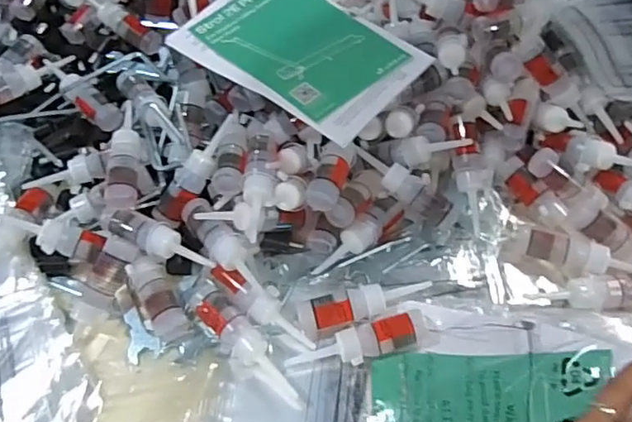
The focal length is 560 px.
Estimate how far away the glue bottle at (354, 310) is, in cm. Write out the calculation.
Opposite edges: (302, 329), (429, 281)
Actual size ≈ 10.9 cm
Size in the image = √((429 − 302)² + (329 − 281)²) = 136 px
Depth = focal length × actual size / size in the image = 560 × 10.9 / 136 = 44.9 cm
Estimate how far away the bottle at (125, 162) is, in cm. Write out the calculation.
Opposite edges: (126, 102), (123, 209)
Actual size ≈ 9.3 cm
Size in the image = √((126 − 123)² + (209 − 102)²) = 107 px
Depth = focal length × actual size / size in the image = 560 × 9.3 / 107 = 48.7 cm
